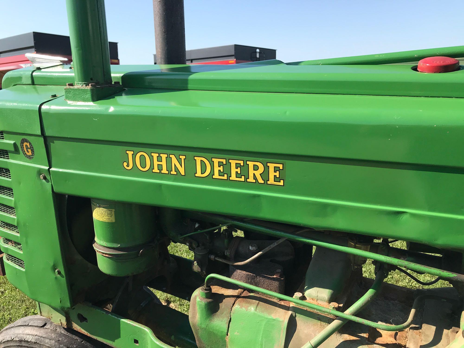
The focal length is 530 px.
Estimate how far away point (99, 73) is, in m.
1.468
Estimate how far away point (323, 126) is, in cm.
119.6
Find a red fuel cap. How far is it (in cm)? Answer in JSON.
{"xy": [438, 64], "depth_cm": 127.4}
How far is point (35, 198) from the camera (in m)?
1.586
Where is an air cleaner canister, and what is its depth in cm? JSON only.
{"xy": [124, 237], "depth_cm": 155.2}
